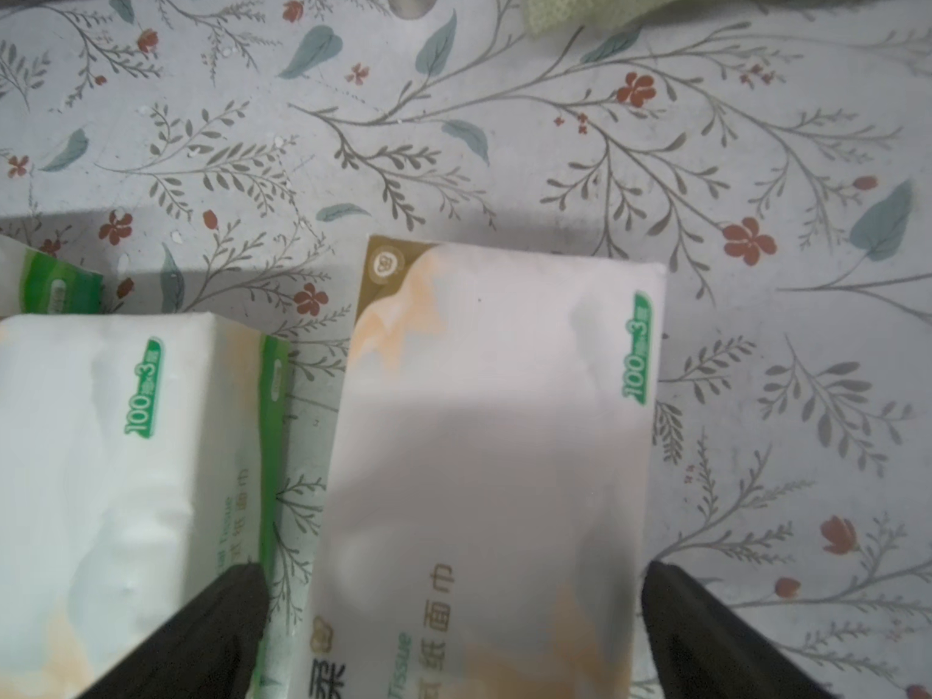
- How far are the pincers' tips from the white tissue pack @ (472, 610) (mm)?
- ~6 mm
